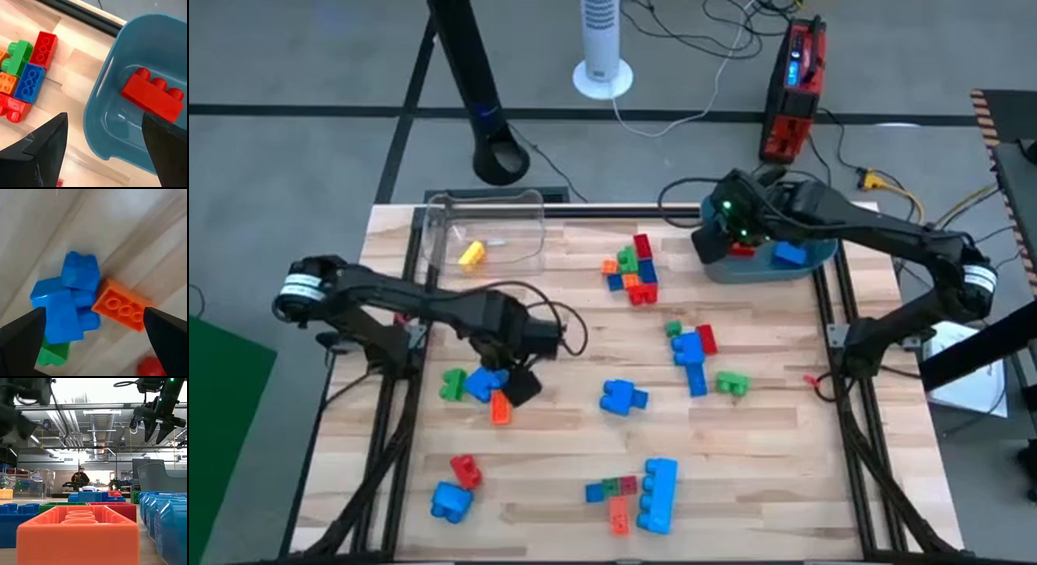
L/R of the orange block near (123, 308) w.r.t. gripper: right
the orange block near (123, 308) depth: 169 mm
